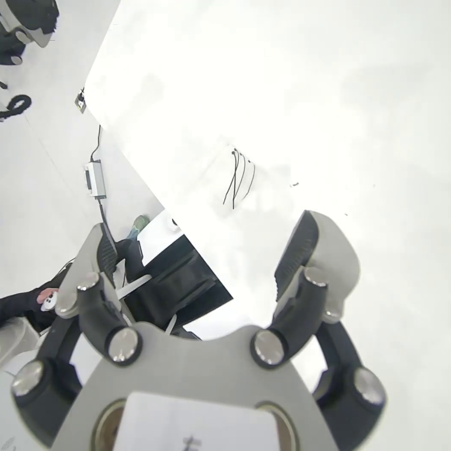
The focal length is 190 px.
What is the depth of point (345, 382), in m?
0.060
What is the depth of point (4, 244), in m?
2.275
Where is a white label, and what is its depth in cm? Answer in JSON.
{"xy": [156, 422], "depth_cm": 4.2}
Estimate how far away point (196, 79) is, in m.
0.324
